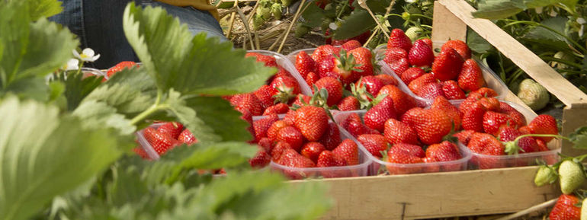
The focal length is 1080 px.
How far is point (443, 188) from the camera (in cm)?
112.0
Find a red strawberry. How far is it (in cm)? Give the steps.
Location: (432, 125)
Endpoints: (416, 131), (450, 119)
Size in the image = √((450 - 416)² + (131 - 119)²) = 36 px
Physical size ≈ 4.0 cm
Depth = focal length · physical size / size in the image = 1080 · 4.0 / 36 = 120.0 cm
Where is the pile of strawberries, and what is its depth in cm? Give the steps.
Location: (407, 134)
Endpoints: (338, 122), (457, 148)
Size in the image = √((457 - 338)² + (148 - 122)²) = 122 px
Physical size ≈ 13.7 cm
Depth = focal length · physical size / size in the image = 1080 · 13.7 / 122 = 121.3 cm
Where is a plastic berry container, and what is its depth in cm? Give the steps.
Location: (405, 168)
Endpoints: (341, 133), (465, 170)
Size in the image = √((465 - 341)² + (170 - 133)²) = 129 px
Physical size ≈ 13.6 cm
Depth = focal length · physical size / size in the image = 1080 · 13.6 / 129 = 113.9 cm
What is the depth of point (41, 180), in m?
0.525
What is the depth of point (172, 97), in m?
0.603
